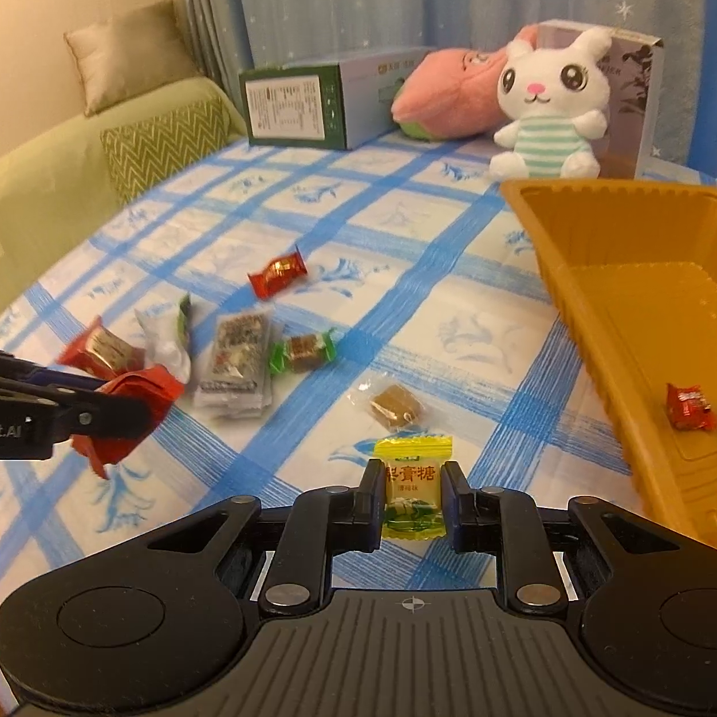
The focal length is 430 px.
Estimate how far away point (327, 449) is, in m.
0.224
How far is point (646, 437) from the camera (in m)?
0.142
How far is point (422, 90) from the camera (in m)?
0.451
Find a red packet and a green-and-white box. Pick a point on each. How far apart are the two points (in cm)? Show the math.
Red packet: at (281, 271), depth ≈ 31.4 cm
Green-and-white box: at (332, 100), depth ≈ 47.0 cm
Gap across the image ≈ 27.1 cm
Depth gap = 47.0 - 31.4 = 15.6 cm
Distance = √(gap across the image² + depth gap²) = √(27.1² + 15.6²) = 31.3 cm
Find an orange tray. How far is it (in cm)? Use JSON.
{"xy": [666, 283], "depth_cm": 29.5}
